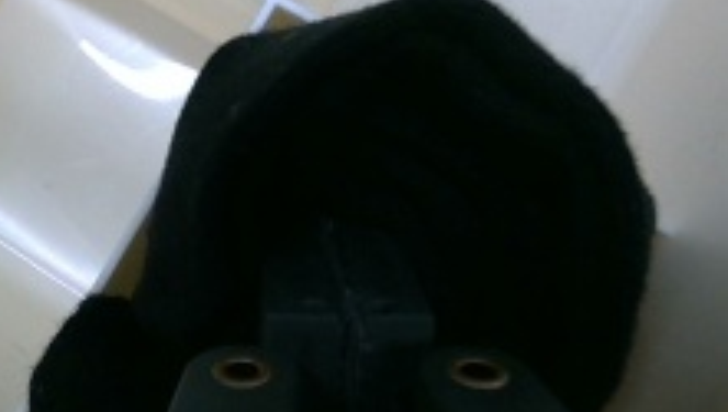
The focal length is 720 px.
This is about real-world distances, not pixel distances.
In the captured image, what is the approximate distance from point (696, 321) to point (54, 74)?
0.376 feet

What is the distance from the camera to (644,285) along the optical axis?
81 millimetres

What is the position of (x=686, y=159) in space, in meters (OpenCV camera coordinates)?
(0.043, -0.006, 0.105)

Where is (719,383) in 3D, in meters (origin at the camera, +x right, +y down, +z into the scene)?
(0.032, 0.016, 0.071)

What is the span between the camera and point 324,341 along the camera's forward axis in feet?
0.24

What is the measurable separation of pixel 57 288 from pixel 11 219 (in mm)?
16

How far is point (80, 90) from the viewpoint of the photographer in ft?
0.44

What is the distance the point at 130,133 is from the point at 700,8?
0.11m

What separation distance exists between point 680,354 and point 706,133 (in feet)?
0.12

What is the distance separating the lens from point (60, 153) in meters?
0.13

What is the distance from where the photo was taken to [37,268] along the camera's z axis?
0.13m

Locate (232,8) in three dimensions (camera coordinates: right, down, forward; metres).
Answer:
(-0.019, -0.029, 0.103)

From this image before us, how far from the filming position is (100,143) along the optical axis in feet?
0.44

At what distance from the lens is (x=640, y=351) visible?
76mm

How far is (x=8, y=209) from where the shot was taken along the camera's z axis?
131 millimetres

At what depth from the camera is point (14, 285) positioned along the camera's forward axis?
0.421 ft
